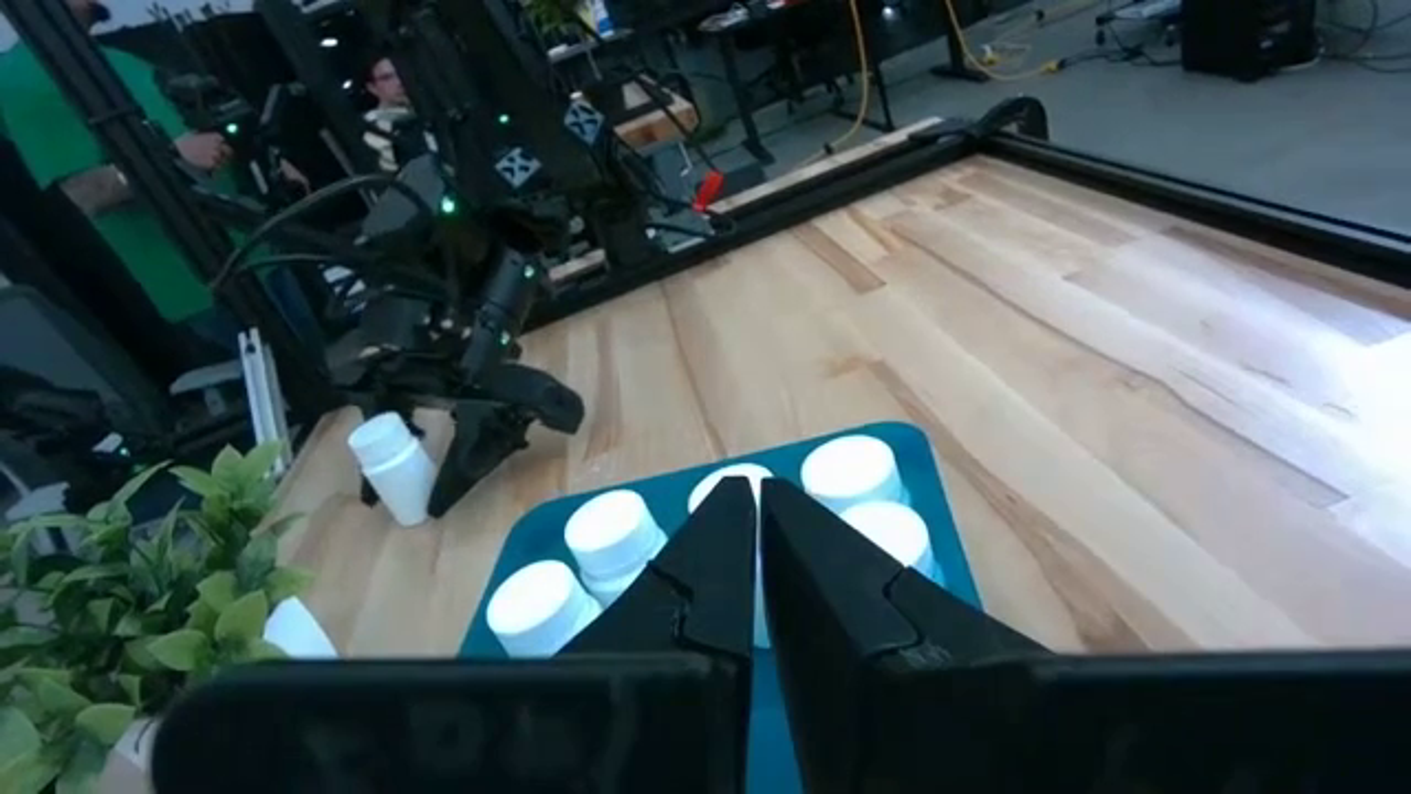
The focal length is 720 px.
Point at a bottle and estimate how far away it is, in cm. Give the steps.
Position in the image: (400, 470)
Endpoints: (365, 421), (427, 510)
Size in pixels = √((427 - 365)² + (510 - 421)²) = 108 px
Physical size ≈ 7.1 cm
Depth = focal length × physical size / size in pixels = 720 × 7.1 / 108 = 47.3 cm
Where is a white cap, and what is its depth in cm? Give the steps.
Position in the image: (541, 609)
Endpoints: (500, 640), (576, 580)
Size in pixels = √((576 - 500)² + (640 - 580)²) = 97 px
Physical size ≈ 3.4 cm
Depth = focal length × physical size / size in pixels = 720 × 3.4 / 97 = 25.2 cm
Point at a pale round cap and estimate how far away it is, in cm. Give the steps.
Position in the image: (614, 537)
Endpoints: (573, 557), (648, 514)
Size in pixels = √((648 - 573)² + (557 - 514)²) = 86 px
Physical size ≈ 3.4 cm
Depth = focal length × physical size / size in pixels = 720 × 3.4 / 86 = 28.5 cm
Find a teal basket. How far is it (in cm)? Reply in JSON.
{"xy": [536, 543], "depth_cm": 32.1}
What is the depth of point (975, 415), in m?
0.38
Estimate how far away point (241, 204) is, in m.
0.64
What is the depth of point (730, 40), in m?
4.35
